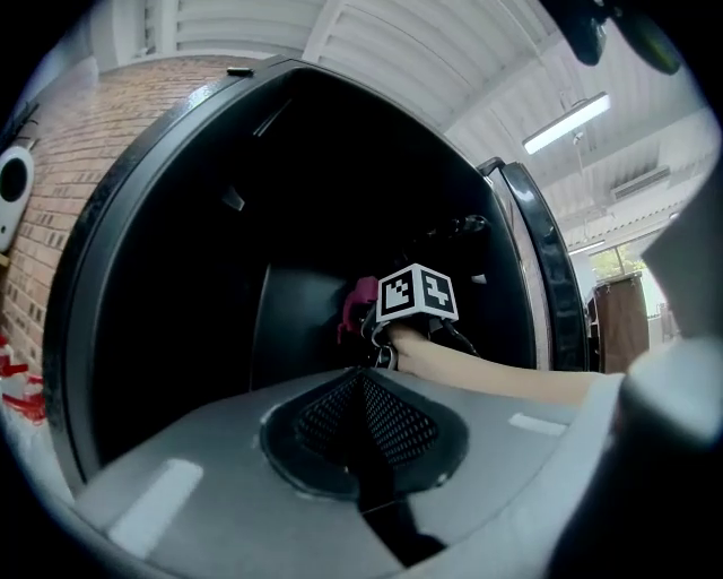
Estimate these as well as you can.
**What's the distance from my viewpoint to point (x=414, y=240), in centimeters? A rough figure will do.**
About 30 centimeters.

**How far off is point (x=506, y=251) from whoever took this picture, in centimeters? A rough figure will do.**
About 19 centimeters from the camera.

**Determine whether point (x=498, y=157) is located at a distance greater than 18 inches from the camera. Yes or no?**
No

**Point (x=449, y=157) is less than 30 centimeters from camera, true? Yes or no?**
Yes

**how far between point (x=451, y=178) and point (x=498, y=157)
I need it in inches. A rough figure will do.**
They're about 4 inches apart.

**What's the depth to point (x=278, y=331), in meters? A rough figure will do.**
Somewhere near 0.31 meters.

